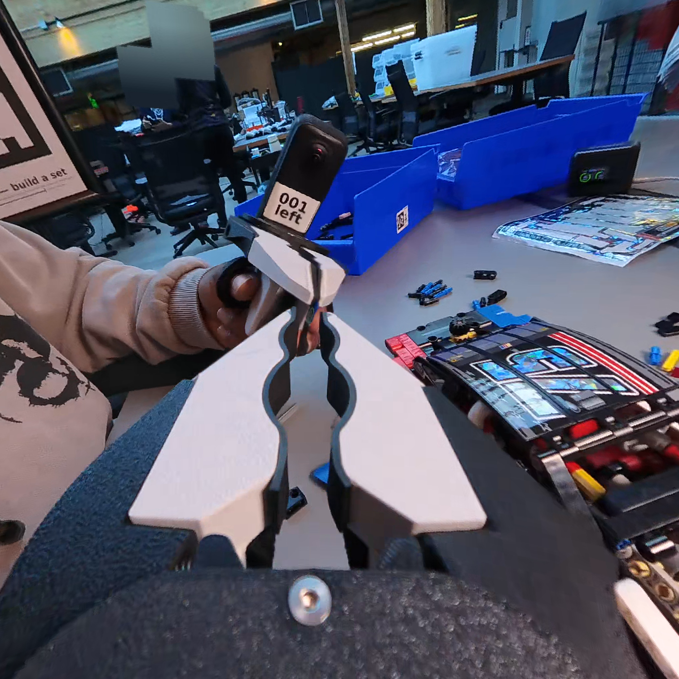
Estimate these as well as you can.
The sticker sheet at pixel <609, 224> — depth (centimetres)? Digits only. 45.5
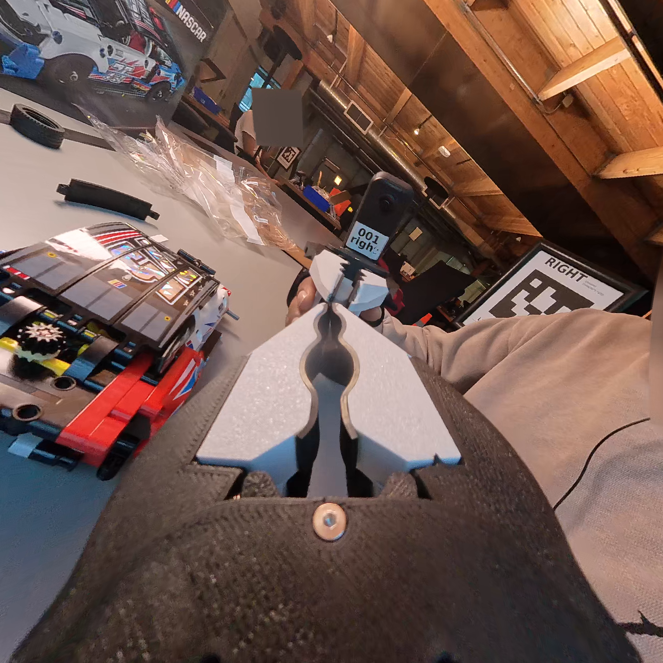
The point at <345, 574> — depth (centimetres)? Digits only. 4.4
